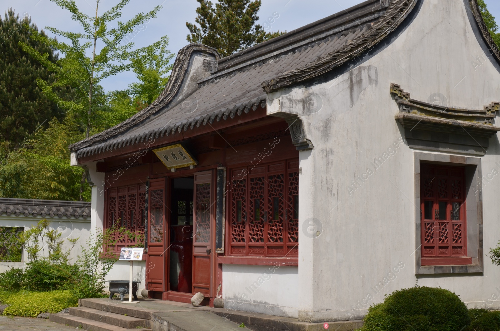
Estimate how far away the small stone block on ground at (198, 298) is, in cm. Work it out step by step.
Edges: (201, 292), (192, 305)
Actual size ≈ 23.7 cm
Size in the image = √((201 - 192)² + (305 - 292)²) = 16 px
Focal length ≈ 560 px
Distance = focal length × actual size / size in the image = 560 × 23.7 / 16 = 829.5 cm
